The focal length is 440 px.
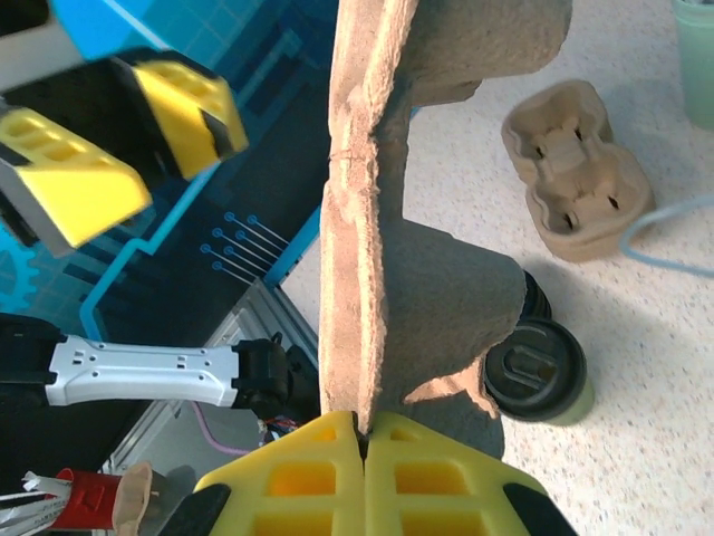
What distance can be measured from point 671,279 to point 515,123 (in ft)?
0.796

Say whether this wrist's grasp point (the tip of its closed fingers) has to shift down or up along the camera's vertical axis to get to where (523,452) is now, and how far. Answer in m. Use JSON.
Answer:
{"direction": "down", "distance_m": 0.148}

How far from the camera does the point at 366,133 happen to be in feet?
0.278

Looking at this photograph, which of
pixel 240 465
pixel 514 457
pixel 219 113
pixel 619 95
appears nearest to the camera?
pixel 240 465

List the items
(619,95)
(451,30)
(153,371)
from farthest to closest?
(619,95) > (153,371) > (451,30)

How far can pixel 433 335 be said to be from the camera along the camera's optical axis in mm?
100

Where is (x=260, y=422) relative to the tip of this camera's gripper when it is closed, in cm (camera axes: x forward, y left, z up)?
(57.5, 15.2, -19.5)

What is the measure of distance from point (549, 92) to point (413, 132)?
0.970 feet

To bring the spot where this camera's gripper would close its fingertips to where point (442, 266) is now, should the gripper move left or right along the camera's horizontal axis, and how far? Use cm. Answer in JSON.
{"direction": "right", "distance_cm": 1.8}

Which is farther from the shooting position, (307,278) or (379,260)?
(307,278)

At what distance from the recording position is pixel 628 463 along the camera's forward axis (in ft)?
1.258

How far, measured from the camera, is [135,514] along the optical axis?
0.722 meters

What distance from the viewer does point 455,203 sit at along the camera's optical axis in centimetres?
64.0

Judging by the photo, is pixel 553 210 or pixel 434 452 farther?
pixel 553 210

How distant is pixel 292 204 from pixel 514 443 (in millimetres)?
579

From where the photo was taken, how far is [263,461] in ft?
0.227

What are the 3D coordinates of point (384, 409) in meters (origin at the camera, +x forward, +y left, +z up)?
(0.100, -0.006, -0.031)

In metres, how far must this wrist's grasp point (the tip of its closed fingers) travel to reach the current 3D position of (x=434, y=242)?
0.046

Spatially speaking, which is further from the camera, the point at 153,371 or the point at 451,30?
the point at 153,371

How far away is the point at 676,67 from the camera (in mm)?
518

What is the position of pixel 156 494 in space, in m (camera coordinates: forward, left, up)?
(0.740, 0.345, -0.379)

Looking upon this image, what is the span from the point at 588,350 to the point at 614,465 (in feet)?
0.358

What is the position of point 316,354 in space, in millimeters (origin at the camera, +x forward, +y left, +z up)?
(687, 66, -129)

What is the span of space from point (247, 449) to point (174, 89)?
2.072 ft

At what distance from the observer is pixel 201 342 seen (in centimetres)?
88.6

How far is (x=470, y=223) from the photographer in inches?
23.93

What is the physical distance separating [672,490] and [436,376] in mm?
380
